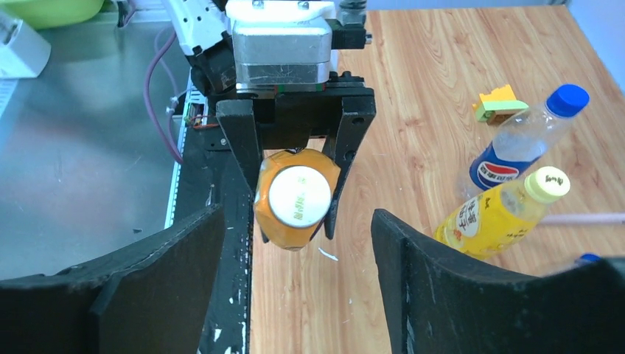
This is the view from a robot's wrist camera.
- Do you disagree or agree: the gripper isn't to the right of the yellow cap seen at (547, 182) in the wrist camera image.
1: agree 2: disagree
- 1
- Is it false that the orange bottle seen at (298, 177) is closer to the camera than the blue cap seen at (567, 101)?
1: no 2: yes
- 1
- To stack the yellow bottle seen at (489, 224) on top of the orange bottle seen at (298, 177), which way across the picture must the yellow bottle seen at (489, 224) be moved, left or right?
1: left 2: right
- 1
- After a quarter turn counterclockwise, is the blue cap seen at (567, 101) below or above the orange bottle seen at (298, 177)?
1: above 2: below
- 1
- Ranked by vertical place in the image, with rank 1 nearest the top edge, which of the yellow bottle seen at (489, 224) or the blue cap seen at (567, 101) has the higher-numbered rank?
1: the blue cap 2: the yellow bottle
- 2
- Measured horizontally, which side edge of the photo is a shorter distance from the yellow cap seen at (547, 182): left or right?
1: left 2: right
- 2
